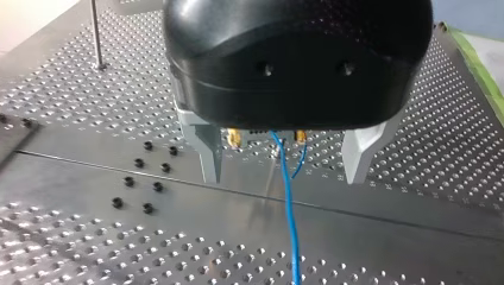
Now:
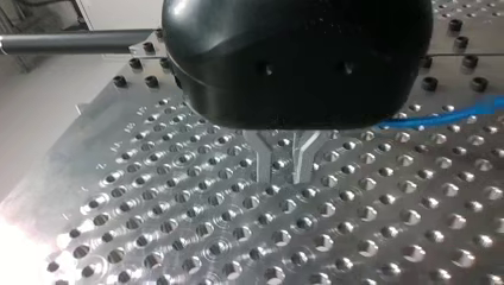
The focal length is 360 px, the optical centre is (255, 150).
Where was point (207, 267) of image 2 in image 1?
out of view
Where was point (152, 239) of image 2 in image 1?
out of view
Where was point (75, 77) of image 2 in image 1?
out of view
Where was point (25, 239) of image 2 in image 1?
out of view
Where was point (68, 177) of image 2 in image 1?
out of view
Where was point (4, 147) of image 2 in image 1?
out of view
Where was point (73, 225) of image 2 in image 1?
out of view
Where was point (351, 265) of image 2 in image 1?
out of view
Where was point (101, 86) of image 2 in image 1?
out of view
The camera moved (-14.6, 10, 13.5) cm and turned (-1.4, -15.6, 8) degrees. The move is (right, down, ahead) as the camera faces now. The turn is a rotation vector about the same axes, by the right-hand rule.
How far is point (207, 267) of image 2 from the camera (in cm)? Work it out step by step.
In image 1: out of view, so can't triangulate
Depth by eye ≈ 17.0 cm
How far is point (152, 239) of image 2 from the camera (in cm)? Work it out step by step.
In image 1: out of view, so can't triangulate
Depth by eye ≈ 18.5 cm
